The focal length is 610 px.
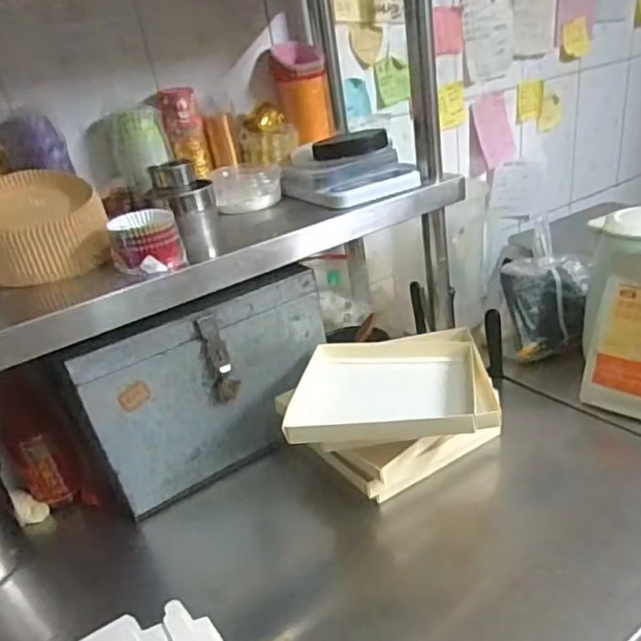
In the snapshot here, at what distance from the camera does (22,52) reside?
0.871 meters

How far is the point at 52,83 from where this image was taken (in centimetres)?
90.0

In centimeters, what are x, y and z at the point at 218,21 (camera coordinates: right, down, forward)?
(-14.2, -42.2, 99.4)

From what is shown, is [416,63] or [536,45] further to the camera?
[536,45]

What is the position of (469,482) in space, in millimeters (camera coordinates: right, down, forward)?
(205, 224, 800)

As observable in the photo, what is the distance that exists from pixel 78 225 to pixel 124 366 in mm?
170

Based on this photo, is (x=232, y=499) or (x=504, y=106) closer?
(x=232, y=499)

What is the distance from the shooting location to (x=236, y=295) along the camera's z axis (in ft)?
2.724

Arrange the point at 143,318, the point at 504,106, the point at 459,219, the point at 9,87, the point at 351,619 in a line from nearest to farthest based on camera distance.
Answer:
the point at 351,619 < the point at 143,318 < the point at 9,87 < the point at 459,219 < the point at 504,106

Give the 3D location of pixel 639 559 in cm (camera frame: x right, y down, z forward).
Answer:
(35.7, 26.7, 62.3)

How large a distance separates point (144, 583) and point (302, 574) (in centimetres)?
23.0

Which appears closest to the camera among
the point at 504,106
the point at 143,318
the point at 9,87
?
the point at 143,318

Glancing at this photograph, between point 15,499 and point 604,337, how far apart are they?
2.805 feet

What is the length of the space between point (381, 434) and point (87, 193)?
0.468m

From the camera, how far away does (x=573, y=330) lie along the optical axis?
1.019 metres

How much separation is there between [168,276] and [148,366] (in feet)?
0.390

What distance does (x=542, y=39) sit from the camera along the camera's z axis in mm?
1343

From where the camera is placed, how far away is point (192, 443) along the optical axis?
844mm

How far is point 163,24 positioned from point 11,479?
0.664 m

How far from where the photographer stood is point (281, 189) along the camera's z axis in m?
0.945

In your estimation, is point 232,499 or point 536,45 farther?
point 536,45

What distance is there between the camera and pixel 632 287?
848 millimetres

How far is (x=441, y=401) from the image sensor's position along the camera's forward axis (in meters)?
0.759
